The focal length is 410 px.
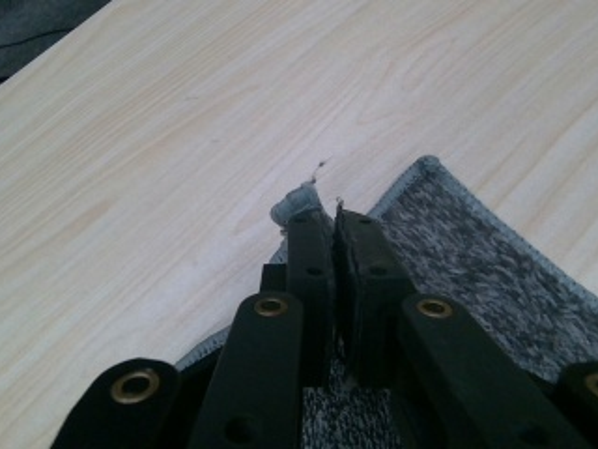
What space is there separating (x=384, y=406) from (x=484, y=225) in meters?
0.077

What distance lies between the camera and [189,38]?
216 mm

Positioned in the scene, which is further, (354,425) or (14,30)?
(14,30)

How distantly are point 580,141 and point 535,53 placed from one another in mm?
47

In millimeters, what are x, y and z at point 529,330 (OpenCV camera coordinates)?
(73, 34, 129)

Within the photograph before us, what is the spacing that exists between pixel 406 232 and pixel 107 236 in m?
0.131

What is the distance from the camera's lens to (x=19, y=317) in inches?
6.93

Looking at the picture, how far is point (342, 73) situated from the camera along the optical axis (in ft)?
0.635

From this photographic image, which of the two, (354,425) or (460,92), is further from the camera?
(460,92)

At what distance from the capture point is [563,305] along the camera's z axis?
0.131 m

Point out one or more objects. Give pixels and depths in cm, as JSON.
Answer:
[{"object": "towel", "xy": [477, 272], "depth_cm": 14.5}]

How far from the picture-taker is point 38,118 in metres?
0.213

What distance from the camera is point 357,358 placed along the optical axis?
80 mm

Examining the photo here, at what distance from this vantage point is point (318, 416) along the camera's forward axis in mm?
130

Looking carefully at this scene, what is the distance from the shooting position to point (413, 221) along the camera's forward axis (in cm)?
16.2

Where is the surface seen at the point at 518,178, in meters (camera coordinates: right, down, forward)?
(0.089, -0.019, 0.164)

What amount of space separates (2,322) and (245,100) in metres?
0.150

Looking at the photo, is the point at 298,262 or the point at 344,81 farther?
the point at 344,81
